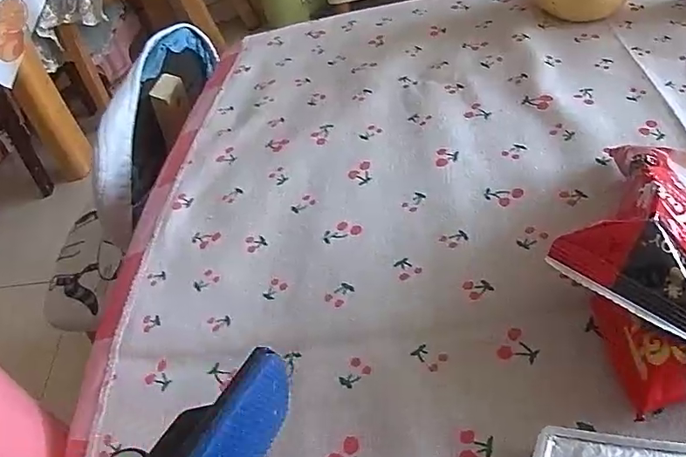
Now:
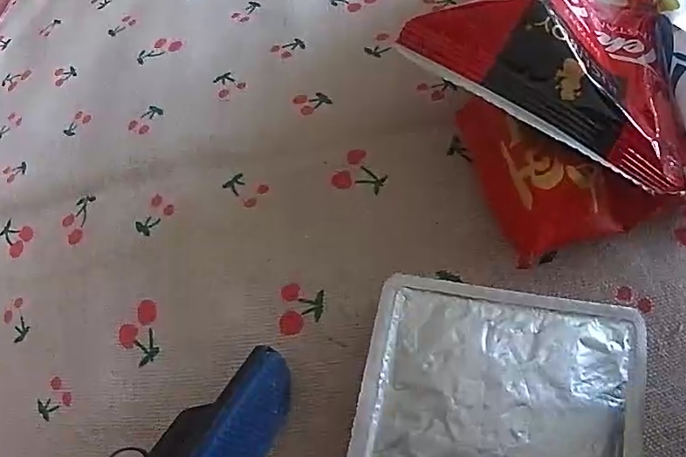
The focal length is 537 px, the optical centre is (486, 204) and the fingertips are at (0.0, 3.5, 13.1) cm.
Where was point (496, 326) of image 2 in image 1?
out of view
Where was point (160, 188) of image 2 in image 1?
[357, 352]
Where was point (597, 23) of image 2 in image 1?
out of view
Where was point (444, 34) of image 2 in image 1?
[582, 249]
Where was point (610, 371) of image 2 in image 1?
out of view
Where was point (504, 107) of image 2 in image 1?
[626, 307]
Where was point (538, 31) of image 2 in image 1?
[651, 247]
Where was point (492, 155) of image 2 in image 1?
[618, 336]
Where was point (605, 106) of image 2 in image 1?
out of view
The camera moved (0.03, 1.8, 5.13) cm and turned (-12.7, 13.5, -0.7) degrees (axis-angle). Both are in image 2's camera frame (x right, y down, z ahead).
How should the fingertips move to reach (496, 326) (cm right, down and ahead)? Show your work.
Same point in image 1: out of view, so can't triangulate
Depth ≈ 11.9 cm
Right of the camera = (x - centre x) × depth / focal length = (496 - 486) × 11.9 / 537 = 0.2 cm
Down from the camera = (y - centre y) × depth / focal length = (326 - 204) × 11.9 / 537 = 2.7 cm
From the fingertips = (right, down, depth) - fingertips = (0.2, 2.7, 11.9) - (0.0, 3.5, 13.1) = (0.2, -0.8, -1.2) cm
Between the fingers? yes
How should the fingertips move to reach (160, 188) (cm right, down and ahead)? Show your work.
Same point in image 1: (357, 352)
Lens distortion: too large to triangulate
Depth ≈ 13.8 cm
Right of the camera ≈ -9.7 cm
Down from the camera ≈ -0.5 cm
From the fingertips = (right, down, depth) - fingertips = (-9.7, -0.5, 13.8) - (0.0, 3.5, 13.1) = (-9.7, -4.0, 0.7) cm
Between the fingers? no
